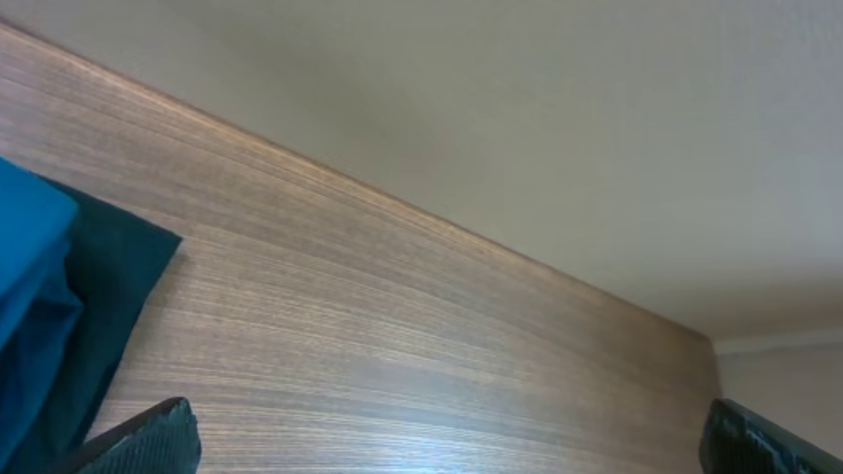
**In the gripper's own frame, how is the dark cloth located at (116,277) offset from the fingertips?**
Left: 8.2 inches; down: 3.5 inches; forward: 8.0 inches

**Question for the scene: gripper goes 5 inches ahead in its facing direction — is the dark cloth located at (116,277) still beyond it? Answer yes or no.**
Yes

